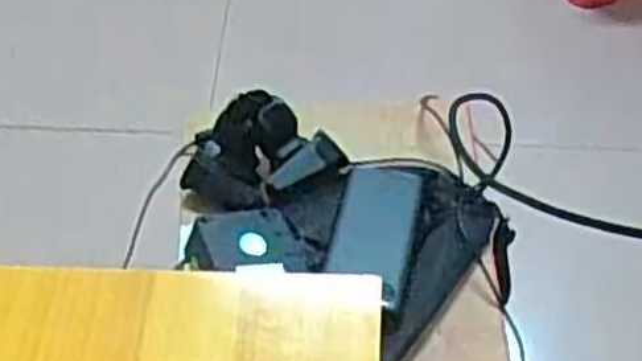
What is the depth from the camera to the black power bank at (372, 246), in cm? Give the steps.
Opposite edges: (418, 174), (383, 306)
Real size across the view ~ 11.9 cm
Size in the image = sqrt((418 - 383)**2 + (306 - 174)**2) = 137 px
Focal length ~ 950 px
Depth = focal length * real size / size in the image = 950 * 11.9 / 137 = 82.5 cm
